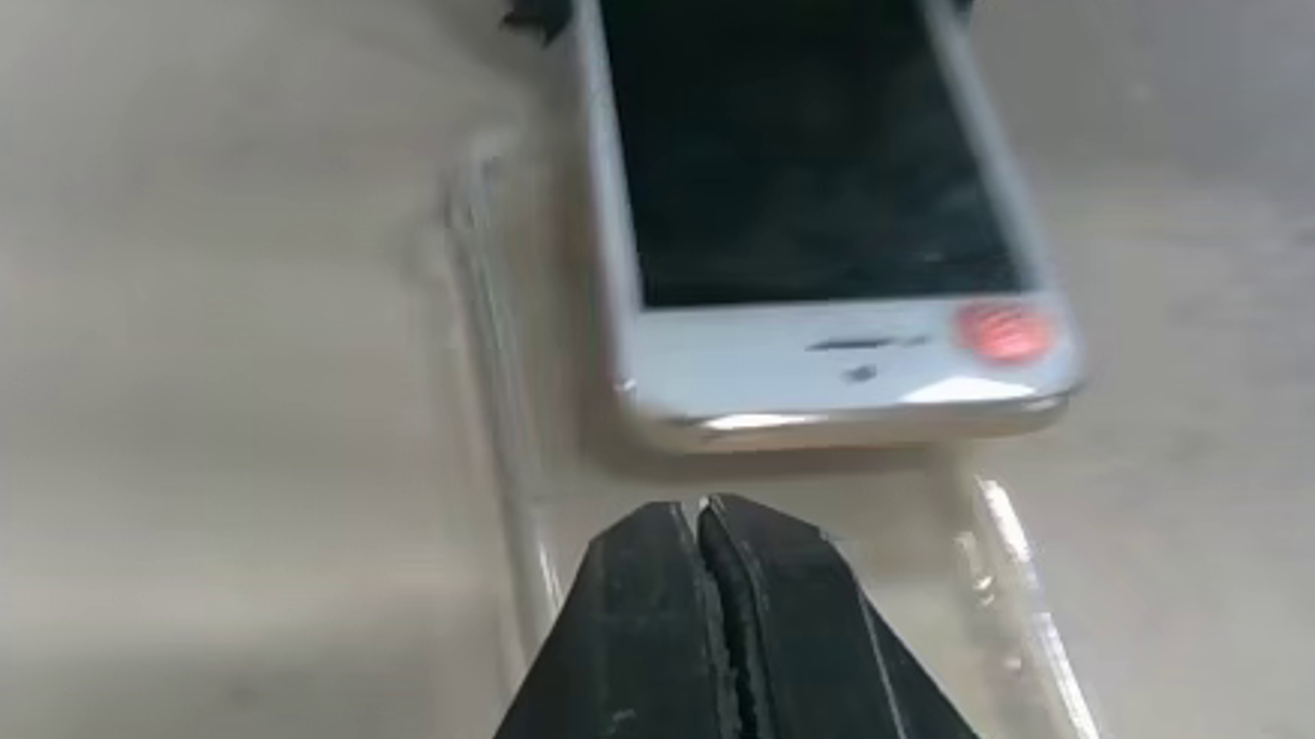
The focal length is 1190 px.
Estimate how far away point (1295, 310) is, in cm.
16.5
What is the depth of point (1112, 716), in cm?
13.2
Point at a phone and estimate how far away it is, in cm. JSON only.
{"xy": [818, 244], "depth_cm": 14.5}
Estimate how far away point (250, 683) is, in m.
0.124
